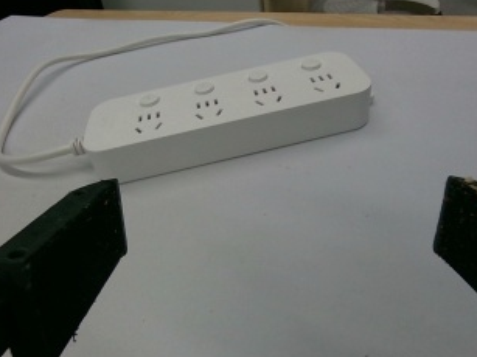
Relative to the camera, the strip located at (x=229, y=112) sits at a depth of 0.228 m.
